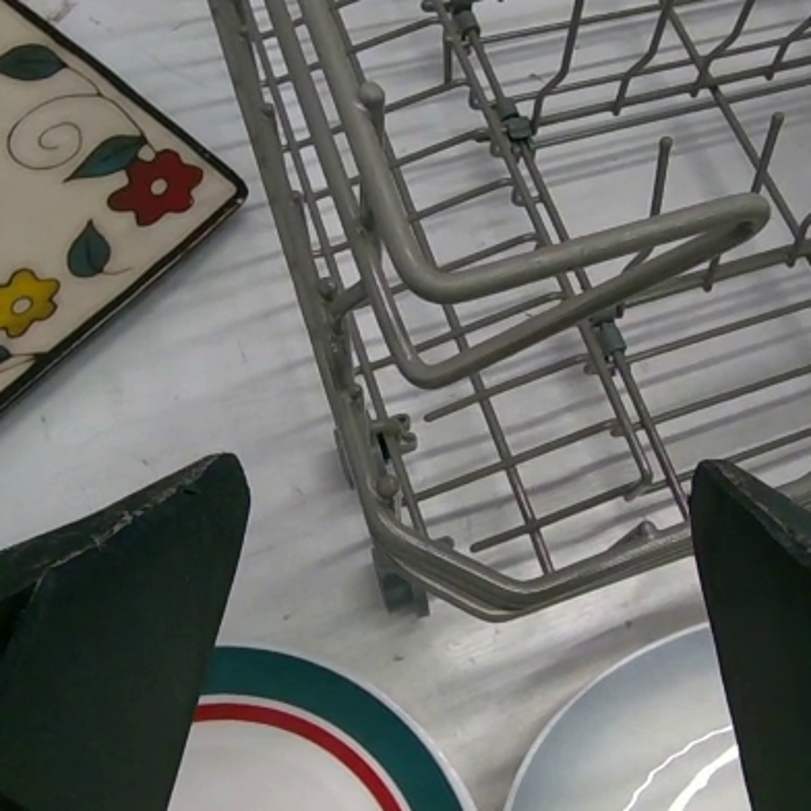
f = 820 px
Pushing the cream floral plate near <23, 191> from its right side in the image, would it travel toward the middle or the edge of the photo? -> the edge
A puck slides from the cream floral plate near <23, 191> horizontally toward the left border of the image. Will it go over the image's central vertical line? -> no
